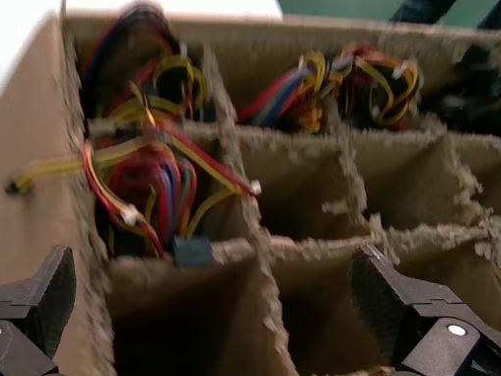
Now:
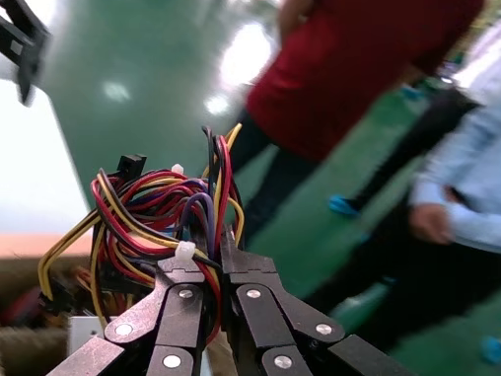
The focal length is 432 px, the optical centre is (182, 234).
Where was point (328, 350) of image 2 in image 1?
on the gripper
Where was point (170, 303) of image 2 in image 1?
moved
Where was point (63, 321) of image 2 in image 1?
[321, 124]
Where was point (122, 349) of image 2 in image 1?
on the gripper
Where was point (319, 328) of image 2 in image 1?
on the gripper
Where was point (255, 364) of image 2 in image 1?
on the gripper
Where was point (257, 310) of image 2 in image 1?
on the gripper
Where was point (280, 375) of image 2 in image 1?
on the gripper
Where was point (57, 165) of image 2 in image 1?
out of view
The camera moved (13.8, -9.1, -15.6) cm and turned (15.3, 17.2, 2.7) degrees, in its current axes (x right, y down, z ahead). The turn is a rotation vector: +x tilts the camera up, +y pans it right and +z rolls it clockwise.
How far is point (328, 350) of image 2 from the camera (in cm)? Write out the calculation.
Same point in image 1: it moves with the camera, so can't triangulate
Depth ≈ 9.5 cm
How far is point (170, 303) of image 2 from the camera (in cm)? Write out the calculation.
Same point in image 1: it moved, so can't triangulate
Depth ≈ 11.5 cm
